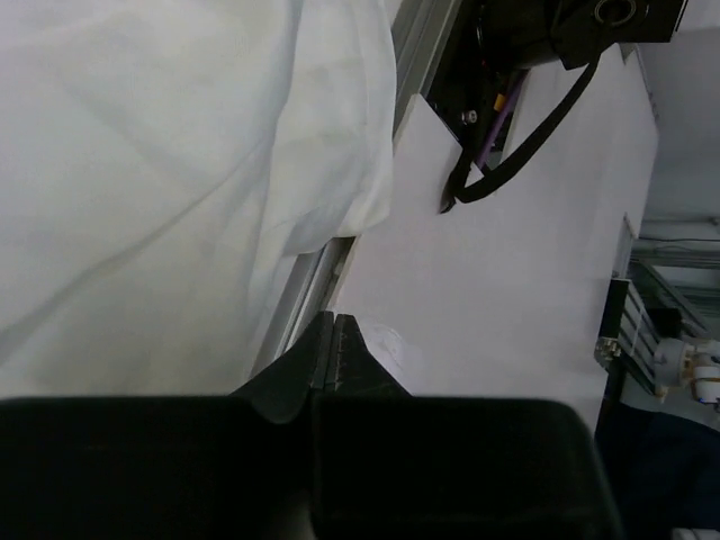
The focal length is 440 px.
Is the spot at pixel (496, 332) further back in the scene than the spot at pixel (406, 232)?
Yes

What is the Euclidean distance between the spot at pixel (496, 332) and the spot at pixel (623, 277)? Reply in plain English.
Somewhere around 450 mm.

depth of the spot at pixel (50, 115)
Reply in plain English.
163 mm from the camera.

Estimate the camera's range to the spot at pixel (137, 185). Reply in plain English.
It's about 188 mm away.

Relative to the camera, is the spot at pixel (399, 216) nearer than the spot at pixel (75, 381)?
No

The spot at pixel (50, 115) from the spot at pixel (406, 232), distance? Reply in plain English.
I get 218 mm.

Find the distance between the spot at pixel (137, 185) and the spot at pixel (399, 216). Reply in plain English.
I get 175 mm.

